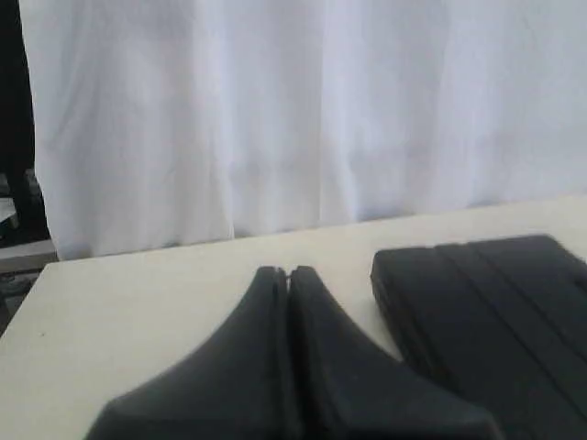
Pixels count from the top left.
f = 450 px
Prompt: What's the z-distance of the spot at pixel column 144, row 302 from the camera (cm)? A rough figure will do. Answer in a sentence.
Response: Seen from the camera, the spot at pixel column 144, row 302 lies at a depth of 56 cm.

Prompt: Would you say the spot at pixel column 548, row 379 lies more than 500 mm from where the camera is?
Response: No.

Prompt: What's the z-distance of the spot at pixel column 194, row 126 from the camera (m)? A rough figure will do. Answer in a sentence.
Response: From the lens, the spot at pixel column 194, row 126 is about 0.63 m away.

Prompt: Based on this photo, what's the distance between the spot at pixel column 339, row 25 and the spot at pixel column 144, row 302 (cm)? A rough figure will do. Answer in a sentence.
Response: A string stretched from the spot at pixel column 339, row 25 to the spot at pixel column 144, row 302 would measure 45 cm.

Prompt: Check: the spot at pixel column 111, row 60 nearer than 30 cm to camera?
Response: No.

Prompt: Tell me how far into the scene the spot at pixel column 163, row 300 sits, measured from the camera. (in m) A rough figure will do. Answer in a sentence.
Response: From where the picture was taken, the spot at pixel column 163, row 300 is about 0.56 m away.

